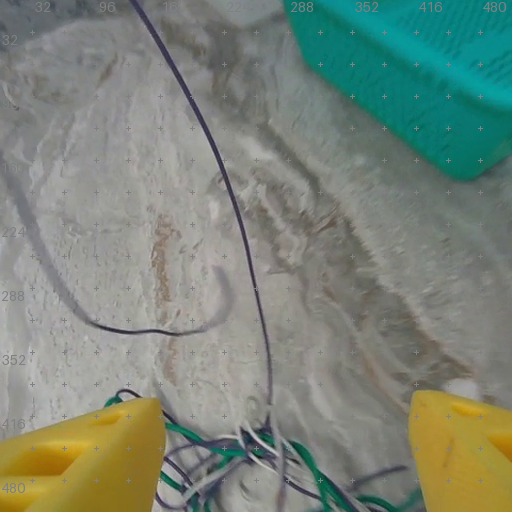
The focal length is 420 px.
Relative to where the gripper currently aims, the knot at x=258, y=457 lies 0.5 inches left and 4.6 inches down.
